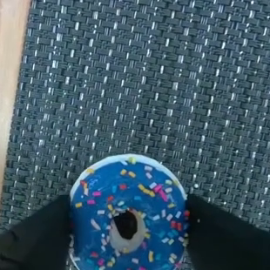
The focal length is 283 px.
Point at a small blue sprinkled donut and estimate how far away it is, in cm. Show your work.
Position in the image: (127, 224)
Opposite edges: (72, 223), (187, 223)
Size in the image = 187 - 72 = 115 px
Real size ≈ 3.8 cm
Depth = focal length * real size / size in the image = 283 * 3.8 / 115 = 9.4 cm
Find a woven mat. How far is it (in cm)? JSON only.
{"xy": [240, 95], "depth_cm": 10.3}
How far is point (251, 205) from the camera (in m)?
0.107
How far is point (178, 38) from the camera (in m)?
0.101
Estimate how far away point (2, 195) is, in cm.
10.3
